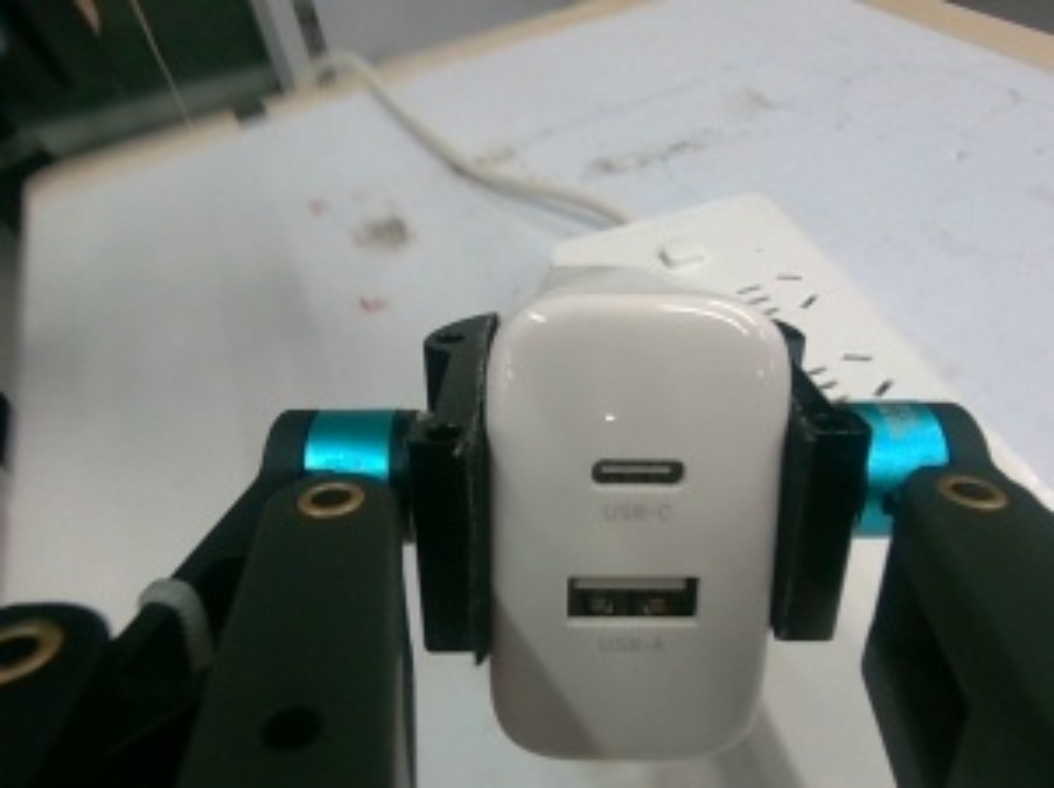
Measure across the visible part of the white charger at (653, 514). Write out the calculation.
True span ≈ 2.5 cm
Edge pixels: (495, 514), (775, 514)
Apparent span = 775 - 495 = 280 px
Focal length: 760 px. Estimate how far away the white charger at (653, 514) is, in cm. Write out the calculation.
Depth = focal length * true span / apparent span = 760 * 2.5 / 280 = 6.8 cm
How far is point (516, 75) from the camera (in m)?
0.467
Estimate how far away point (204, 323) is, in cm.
33.0
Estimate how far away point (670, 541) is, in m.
0.067
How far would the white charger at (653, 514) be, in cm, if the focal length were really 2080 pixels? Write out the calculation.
Depth = focal length * true span / apparent span = 2080 * 2.5 / 280 = 18.6 cm
